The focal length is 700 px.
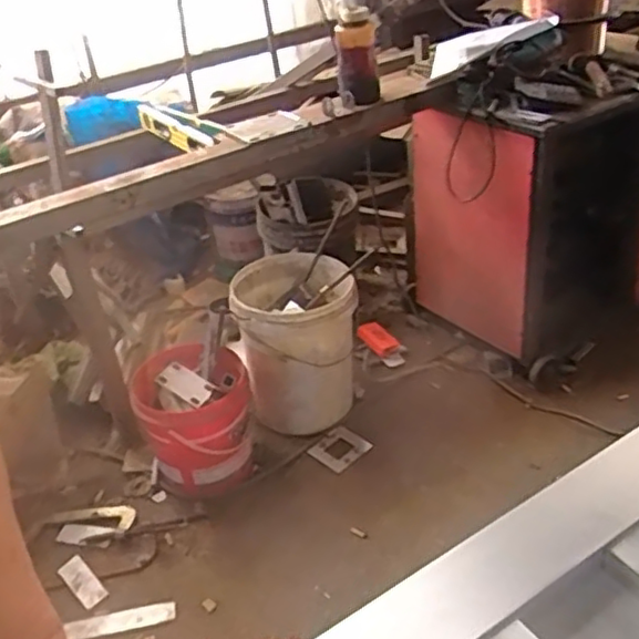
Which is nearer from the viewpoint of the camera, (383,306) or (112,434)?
(112,434)

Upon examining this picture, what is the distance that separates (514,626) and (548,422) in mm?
1746

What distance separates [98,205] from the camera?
1.463m

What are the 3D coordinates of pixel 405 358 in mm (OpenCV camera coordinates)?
(281, 125, 2302)

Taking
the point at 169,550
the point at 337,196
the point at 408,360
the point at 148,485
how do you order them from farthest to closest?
1. the point at 337,196
2. the point at 408,360
3. the point at 148,485
4. the point at 169,550

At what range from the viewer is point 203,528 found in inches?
66.15

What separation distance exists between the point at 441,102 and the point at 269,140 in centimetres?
64.4

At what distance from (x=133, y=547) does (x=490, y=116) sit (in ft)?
4.589

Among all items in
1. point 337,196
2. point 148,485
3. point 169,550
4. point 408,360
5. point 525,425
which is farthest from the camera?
point 337,196

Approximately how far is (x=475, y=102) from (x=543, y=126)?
22.1 centimetres

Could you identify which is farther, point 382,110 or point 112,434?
point 112,434

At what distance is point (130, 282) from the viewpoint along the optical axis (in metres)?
2.777

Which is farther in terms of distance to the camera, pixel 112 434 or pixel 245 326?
pixel 112 434

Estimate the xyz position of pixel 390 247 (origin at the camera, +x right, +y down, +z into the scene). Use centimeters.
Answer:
(29.6, -30.2, 293.8)

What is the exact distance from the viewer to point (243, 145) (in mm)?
1631

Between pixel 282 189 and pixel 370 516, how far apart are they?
1034 mm

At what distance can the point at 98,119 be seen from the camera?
8.434 feet

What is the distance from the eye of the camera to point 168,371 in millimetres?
1802

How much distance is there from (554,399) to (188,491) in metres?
1.082

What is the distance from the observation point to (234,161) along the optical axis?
155.8cm

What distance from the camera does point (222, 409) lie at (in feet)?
5.490

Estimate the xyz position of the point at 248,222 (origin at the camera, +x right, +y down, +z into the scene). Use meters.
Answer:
(-0.267, -0.367, 2.639)

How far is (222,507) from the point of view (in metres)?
1.755
